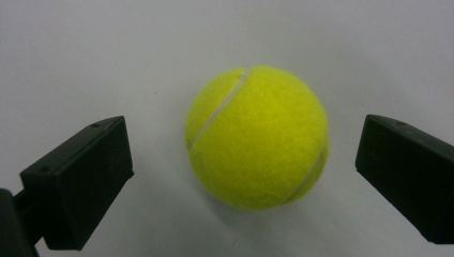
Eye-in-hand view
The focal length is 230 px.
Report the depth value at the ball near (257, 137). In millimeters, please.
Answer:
Close to 82 millimeters.
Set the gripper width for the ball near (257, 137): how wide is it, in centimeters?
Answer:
Maybe 5.9 centimeters.
